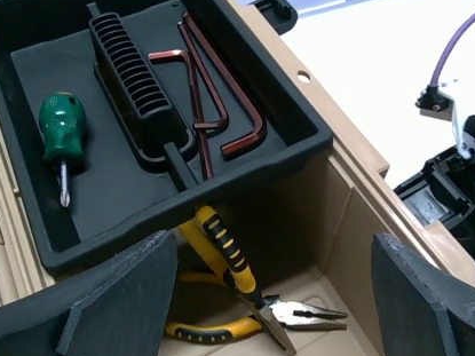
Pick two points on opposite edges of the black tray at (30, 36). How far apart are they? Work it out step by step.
True size ≈ 20.1 cm
Opposite edges: (6, 142), (272, 57)
Size in the image = √((272 − 6)² + (142 − 57)²) = 279 px
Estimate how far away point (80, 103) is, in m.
0.365
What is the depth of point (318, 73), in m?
0.614
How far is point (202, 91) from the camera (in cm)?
39.8
